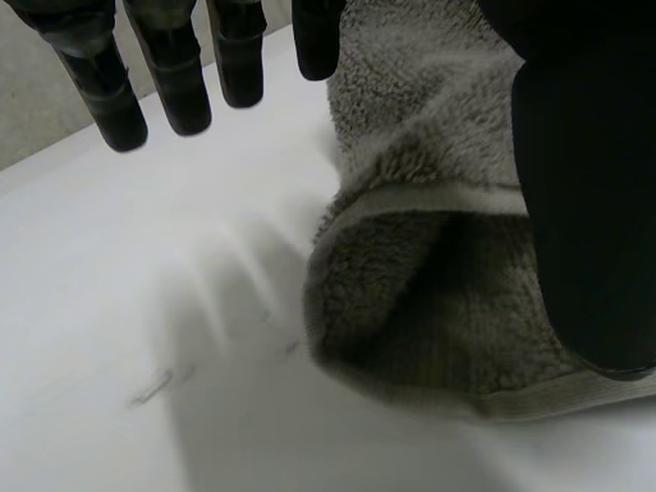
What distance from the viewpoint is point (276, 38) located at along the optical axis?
0.652m

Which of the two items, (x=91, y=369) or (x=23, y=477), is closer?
(x=23, y=477)

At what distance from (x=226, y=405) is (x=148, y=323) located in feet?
0.235

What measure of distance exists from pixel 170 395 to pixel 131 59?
0.589 m

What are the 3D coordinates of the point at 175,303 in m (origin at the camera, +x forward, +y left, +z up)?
(0.216, 0.065, -0.025)

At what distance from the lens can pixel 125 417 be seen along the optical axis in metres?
0.169

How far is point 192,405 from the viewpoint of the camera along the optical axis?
0.529 feet

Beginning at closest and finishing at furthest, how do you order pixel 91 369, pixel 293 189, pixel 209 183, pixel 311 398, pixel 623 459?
pixel 623 459
pixel 311 398
pixel 91 369
pixel 293 189
pixel 209 183

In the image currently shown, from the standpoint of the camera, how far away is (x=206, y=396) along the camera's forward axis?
16.3cm

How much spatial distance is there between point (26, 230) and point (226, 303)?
0.864ft

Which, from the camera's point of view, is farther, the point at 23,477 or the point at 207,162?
the point at 207,162

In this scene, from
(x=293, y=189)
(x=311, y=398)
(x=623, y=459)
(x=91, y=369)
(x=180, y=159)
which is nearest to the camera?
(x=623, y=459)

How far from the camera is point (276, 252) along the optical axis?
22.0cm

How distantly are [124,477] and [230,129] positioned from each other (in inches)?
11.52

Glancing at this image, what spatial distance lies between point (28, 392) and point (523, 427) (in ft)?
0.621

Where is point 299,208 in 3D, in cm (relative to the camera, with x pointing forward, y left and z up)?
(24.3, 1.3, 1.8)

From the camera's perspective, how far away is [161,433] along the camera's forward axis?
15.6cm

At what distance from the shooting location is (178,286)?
22.6 centimetres

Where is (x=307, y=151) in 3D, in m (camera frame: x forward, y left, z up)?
(0.298, 0.012, 0.055)

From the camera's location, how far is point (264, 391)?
155mm

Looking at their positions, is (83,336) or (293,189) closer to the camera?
(83,336)

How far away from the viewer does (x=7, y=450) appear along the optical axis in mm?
177

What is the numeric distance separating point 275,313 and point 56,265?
7.28 inches
